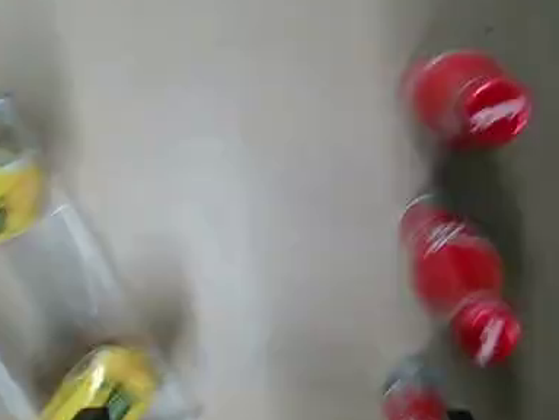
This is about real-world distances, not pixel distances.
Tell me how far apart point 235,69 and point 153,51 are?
0.061 metres

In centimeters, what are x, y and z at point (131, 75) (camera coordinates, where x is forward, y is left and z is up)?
(43.0, 10.9, 10.0)

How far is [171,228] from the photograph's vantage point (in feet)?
1.498

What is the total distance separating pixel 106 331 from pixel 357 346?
0.701 feet

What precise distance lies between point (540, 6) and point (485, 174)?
121 mm

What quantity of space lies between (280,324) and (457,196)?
17.6 centimetres

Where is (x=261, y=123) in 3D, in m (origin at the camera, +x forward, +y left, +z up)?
(0.427, 0.013, 0.064)

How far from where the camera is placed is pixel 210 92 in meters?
0.426

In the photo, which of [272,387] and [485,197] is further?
[272,387]

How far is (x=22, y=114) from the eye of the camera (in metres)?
0.448

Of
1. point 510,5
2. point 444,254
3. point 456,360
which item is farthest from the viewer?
point 456,360

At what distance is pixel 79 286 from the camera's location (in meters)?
0.479

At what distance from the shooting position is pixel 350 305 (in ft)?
1.492

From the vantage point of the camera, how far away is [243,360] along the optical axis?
479 mm

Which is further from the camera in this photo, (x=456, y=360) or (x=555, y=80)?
(x=456, y=360)

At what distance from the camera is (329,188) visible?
1.421 ft

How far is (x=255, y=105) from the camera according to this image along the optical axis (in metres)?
0.424

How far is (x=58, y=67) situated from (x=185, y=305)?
0.683 ft

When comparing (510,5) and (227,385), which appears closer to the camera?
(510,5)

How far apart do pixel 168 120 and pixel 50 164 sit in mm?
103

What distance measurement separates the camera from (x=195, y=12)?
16.26 inches

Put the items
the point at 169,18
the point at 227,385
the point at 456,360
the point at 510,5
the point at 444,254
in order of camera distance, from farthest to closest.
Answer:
the point at 227,385 → the point at 456,360 → the point at 169,18 → the point at 510,5 → the point at 444,254

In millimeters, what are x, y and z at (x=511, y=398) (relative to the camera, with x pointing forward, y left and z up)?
(458, -196, -159)
